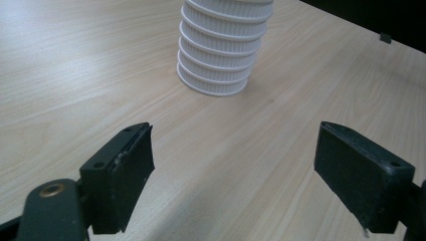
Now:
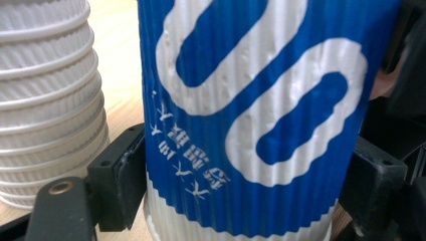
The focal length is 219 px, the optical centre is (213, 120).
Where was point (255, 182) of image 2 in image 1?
out of view
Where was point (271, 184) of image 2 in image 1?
out of view
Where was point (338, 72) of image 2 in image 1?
out of view
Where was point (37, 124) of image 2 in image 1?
[245, 18]
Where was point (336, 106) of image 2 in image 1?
out of view
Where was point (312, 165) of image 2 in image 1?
out of view
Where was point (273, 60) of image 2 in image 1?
out of view
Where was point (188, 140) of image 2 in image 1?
out of view
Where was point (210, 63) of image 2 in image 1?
out of view
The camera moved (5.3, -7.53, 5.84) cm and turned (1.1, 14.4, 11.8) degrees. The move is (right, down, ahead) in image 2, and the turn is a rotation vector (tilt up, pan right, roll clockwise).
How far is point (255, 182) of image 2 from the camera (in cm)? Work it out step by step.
Same point in image 1: out of view, so can't triangulate
Depth by eye ≈ 5.3 cm
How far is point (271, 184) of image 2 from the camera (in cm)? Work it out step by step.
Same point in image 1: out of view, so can't triangulate
Depth by eye ≈ 5.3 cm
